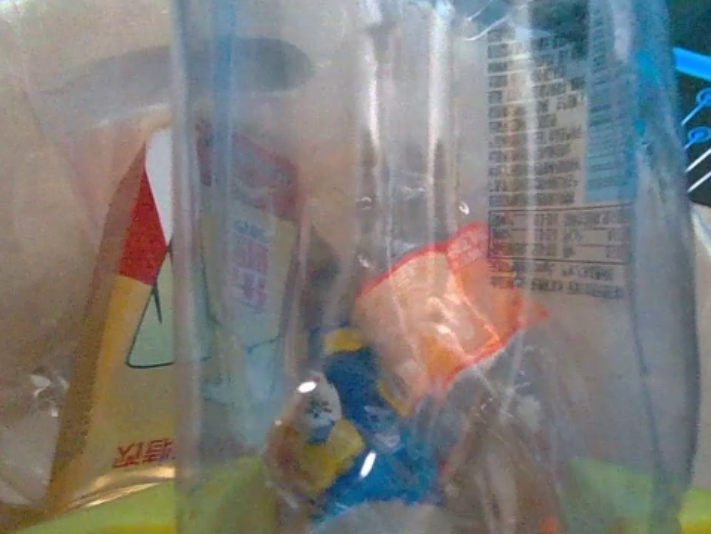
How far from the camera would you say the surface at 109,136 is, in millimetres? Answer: Looks like 212 mm.
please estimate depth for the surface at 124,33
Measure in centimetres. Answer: Depth: 17.7 cm.
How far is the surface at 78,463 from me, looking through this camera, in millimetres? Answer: Somewhere near 143 mm.
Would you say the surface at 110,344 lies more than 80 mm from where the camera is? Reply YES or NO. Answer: YES
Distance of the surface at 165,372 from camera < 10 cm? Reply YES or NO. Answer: NO
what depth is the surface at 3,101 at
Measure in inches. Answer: I'd estimate 6.9 in.
